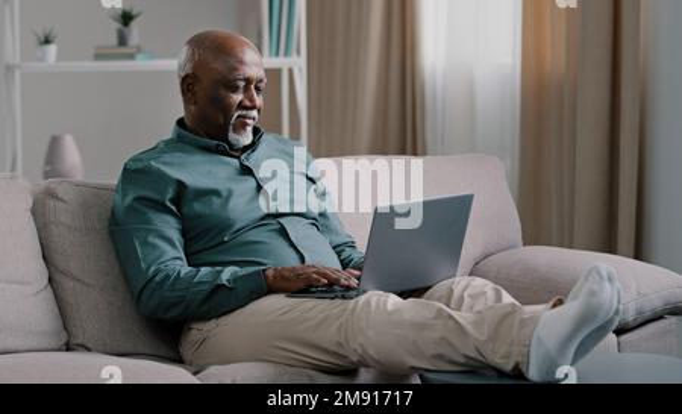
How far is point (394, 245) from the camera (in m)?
4.049
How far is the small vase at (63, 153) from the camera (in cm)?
699.0
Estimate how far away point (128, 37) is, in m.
7.388
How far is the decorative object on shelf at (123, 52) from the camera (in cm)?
726.0
